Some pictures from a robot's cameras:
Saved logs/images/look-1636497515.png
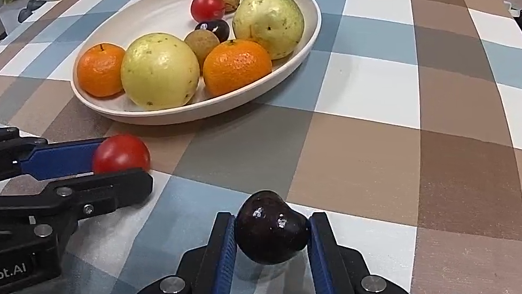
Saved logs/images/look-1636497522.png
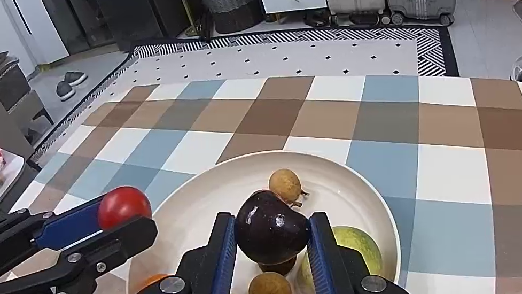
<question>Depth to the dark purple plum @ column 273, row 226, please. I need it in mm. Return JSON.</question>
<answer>{"estimate_mm": 123}</answer>
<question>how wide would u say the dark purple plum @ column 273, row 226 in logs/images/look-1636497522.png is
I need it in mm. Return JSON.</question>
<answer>{"estimate_mm": 29}</answer>
